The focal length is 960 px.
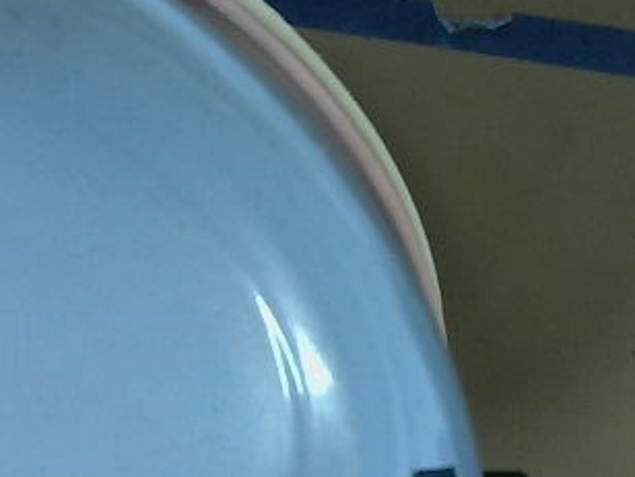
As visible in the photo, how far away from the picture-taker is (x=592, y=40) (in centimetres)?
19.2

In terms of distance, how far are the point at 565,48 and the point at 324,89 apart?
5.6 centimetres

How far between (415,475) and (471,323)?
75 mm

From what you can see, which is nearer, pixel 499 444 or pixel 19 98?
pixel 19 98

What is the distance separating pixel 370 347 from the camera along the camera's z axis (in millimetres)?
173

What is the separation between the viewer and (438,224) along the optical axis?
0.218 meters

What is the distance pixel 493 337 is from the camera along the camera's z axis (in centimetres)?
22.9

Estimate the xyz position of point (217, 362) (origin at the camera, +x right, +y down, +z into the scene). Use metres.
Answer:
(-0.020, 0.025, 0.200)

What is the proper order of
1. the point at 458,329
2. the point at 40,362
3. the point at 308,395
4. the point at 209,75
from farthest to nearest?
the point at 458,329 > the point at 40,362 > the point at 308,395 > the point at 209,75

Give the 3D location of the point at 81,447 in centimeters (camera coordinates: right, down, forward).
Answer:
(-5.1, 4.5, 21.5)

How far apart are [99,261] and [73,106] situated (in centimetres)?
3.7

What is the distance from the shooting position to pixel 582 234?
21.2 centimetres

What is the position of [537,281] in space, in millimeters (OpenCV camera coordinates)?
(51, 10, 220)

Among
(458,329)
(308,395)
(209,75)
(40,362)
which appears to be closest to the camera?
(209,75)

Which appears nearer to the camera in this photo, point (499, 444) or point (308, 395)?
point (308, 395)

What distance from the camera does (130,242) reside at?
19.8 cm

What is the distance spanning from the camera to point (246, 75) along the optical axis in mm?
163

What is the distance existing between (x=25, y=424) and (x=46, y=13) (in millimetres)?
92

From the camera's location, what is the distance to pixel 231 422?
197 millimetres

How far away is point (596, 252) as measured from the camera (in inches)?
8.42

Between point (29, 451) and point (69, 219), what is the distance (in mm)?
54

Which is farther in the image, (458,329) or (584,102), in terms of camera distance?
(458,329)

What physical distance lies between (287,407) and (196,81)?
0.065 meters
